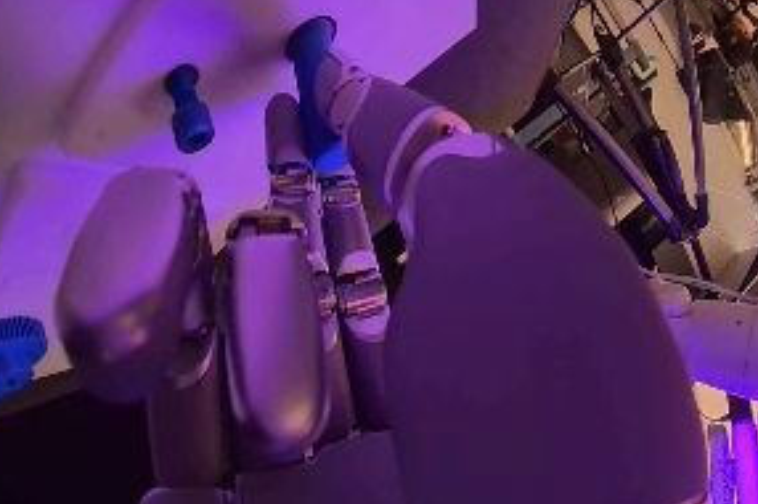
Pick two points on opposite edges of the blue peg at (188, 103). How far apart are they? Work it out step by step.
Actual span: about 2.4 cm
Opposite edges: (182, 64), (197, 153)
Span in pixels = sqrt((197 - 182)^2 + (153 - 64)^2) = 90 px
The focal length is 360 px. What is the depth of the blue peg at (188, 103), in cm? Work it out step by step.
Depth = focal length * actual span / span in pixels = 360 * 2.4 / 90 = 9.6 cm
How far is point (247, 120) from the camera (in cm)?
14.7
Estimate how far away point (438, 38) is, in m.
0.21
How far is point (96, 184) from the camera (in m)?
0.11
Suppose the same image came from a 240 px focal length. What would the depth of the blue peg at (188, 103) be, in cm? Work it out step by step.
Depth = focal length * actual span / span in pixels = 240 * 2.4 / 90 = 6.4 cm
